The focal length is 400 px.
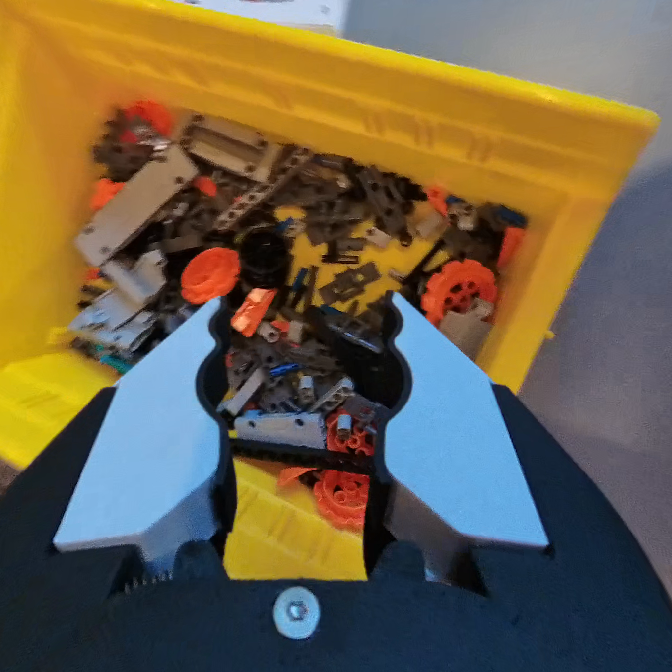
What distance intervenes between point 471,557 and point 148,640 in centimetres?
4.5

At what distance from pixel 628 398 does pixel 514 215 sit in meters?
0.12

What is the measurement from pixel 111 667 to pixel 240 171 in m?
0.23

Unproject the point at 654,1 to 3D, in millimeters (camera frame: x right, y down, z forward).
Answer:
(150, -159, 199)

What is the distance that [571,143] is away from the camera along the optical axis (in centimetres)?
14.2

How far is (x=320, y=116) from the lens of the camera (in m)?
0.18

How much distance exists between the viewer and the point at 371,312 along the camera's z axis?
0.23m

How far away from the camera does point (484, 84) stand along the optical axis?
5.04 inches

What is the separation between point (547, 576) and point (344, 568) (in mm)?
157

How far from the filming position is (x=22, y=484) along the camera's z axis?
0.219 ft

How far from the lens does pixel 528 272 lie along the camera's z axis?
0.607ft

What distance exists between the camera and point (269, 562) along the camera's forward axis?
0.608 feet

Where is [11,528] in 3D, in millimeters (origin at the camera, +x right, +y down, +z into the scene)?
(-52, 31, 60)

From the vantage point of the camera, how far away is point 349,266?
0.789ft

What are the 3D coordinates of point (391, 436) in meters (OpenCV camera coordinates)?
(0.011, 0.020, 0.080)

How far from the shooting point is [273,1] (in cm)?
23.2
